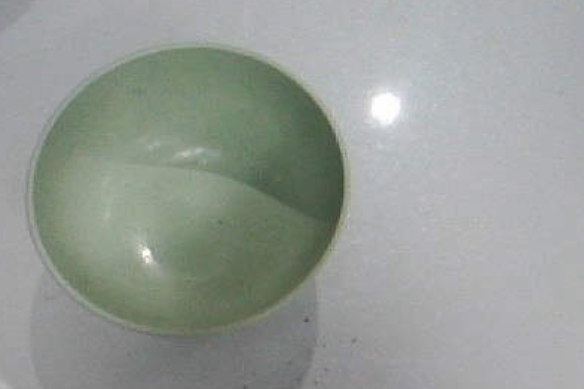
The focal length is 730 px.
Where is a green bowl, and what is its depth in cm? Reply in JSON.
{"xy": [189, 184], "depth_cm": 35.6}
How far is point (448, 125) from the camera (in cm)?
37.3
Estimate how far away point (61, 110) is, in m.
0.31
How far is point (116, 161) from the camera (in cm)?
34.6
